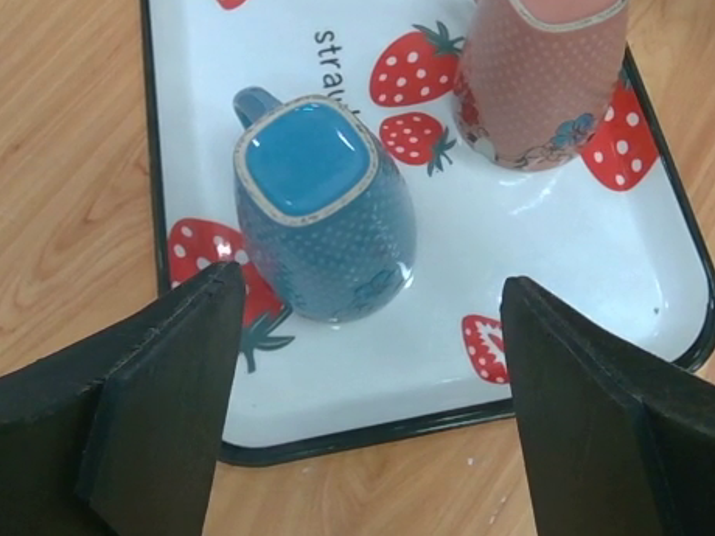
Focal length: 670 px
**Question:** Reading the picture downward from its upper edge, which comes last, the pink mug at pixel (547, 31) or the blue mug at pixel (322, 199)?
**Answer:** the blue mug

**Question:** Suppose this picture is shown in a mirrored, selfie-style preview. Does the blue mug at pixel (322, 199) appear on the left or right side of the pink mug at pixel (547, 31)?
**Answer:** right

**Question:** Would a line sliding down from the top of the photo reach the pink mug at pixel (547, 31) before the blue mug at pixel (322, 199)?
**Answer:** yes

**Question:** If the pink mug at pixel (547, 31) and the blue mug at pixel (322, 199) are sorted by x with reverse=True, which ends up last, the blue mug at pixel (322, 199) or the pink mug at pixel (547, 31)?
**Answer:** the blue mug

